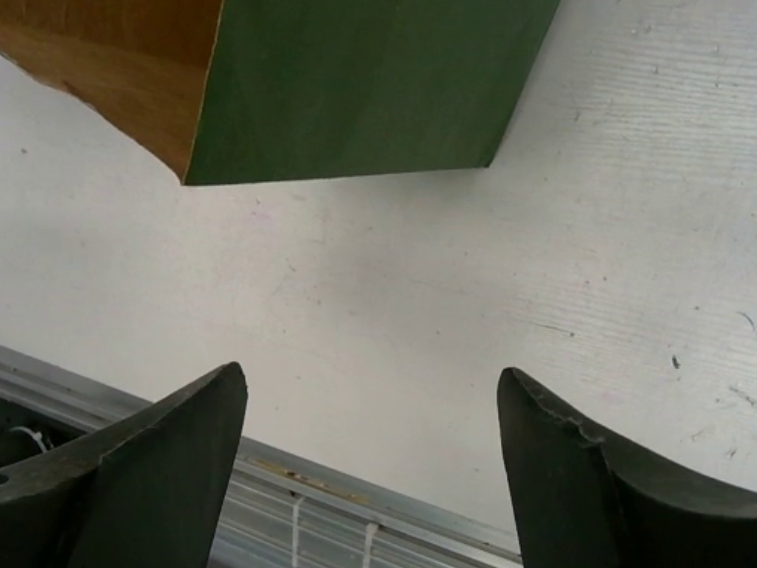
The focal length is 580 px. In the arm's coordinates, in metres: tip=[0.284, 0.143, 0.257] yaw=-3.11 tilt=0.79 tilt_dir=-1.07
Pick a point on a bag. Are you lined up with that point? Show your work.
Bag: at (250, 63)
Where the gripper would land, going straight down: (547, 271)
Gap right in the picture ≈ -0.023 m
Gap up in the picture ≈ 0.075 m
Picture right, in the arm's axes = (cos(yaw), sin(yaw)) = (cos(-3.11), sin(-3.11)) = (-1.000, -0.032)
Picture up, in the arm's axes = (-sin(yaw), cos(yaw)) = (0.032, -1.000)
Move = gap right · picture right + gap up · picture up = -0.023 · (-1.000, -0.032) + 0.075 · (0.032, -1.000) = (0.025, -0.074) m
Goal = tip + move = (0.284, 0.143) + (0.025, -0.074) = (0.309, 0.069) m
Length of the move = √(0.025² + (-0.074)²) = 0.078 m
Lined up (within 0.02 m)? 0.078 ≥ 0.02, so no
